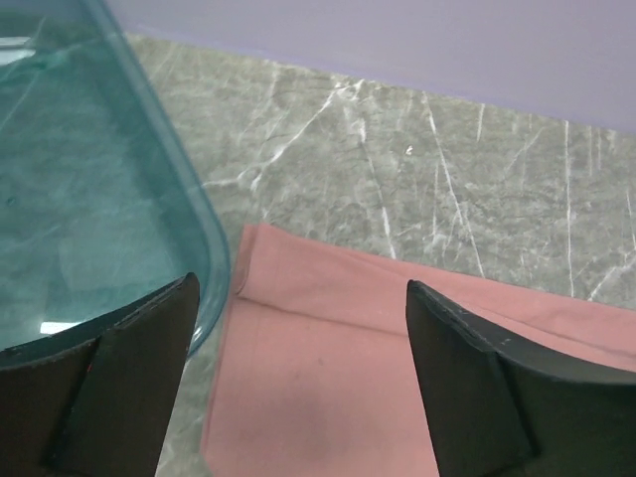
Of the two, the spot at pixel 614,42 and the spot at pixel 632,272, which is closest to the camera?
the spot at pixel 614,42
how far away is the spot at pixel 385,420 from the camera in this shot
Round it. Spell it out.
thirty-six centimetres
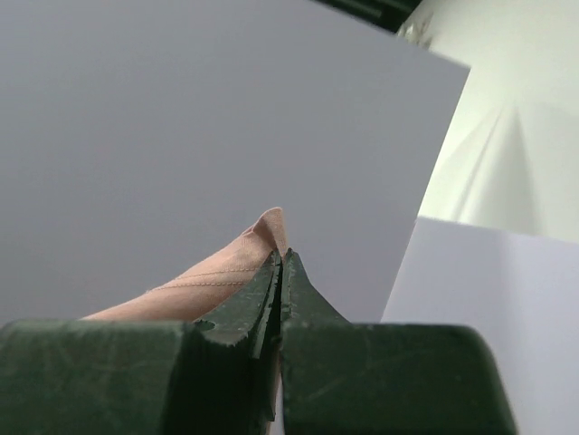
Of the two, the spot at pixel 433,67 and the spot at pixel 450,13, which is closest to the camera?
the spot at pixel 433,67
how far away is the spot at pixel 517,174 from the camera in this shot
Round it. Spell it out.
sixty-one centimetres
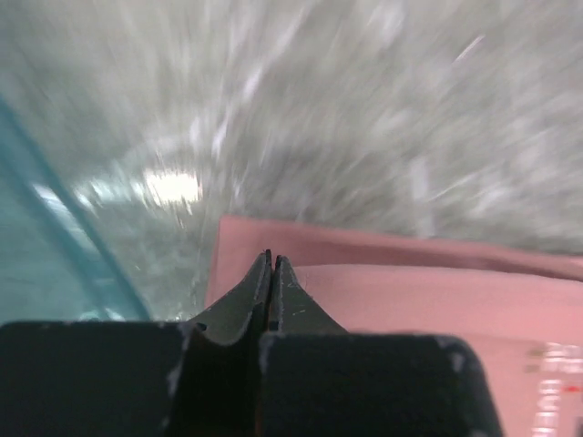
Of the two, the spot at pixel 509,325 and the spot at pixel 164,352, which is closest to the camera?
the spot at pixel 164,352
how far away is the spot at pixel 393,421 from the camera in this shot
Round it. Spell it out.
three centimetres
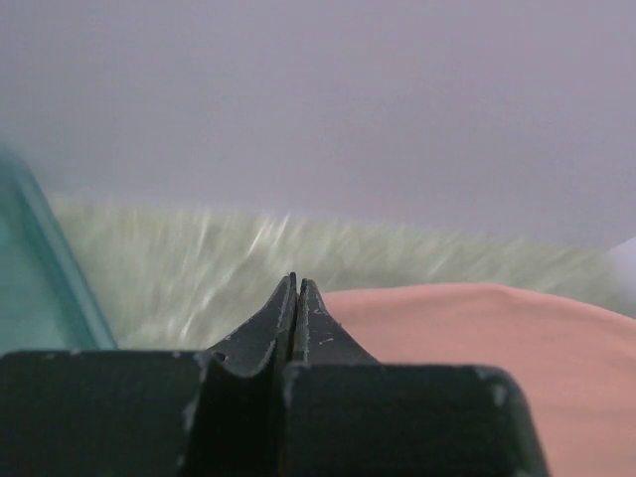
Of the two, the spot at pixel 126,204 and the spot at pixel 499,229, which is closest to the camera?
the spot at pixel 126,204
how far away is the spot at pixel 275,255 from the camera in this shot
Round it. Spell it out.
forty-nine centimetres
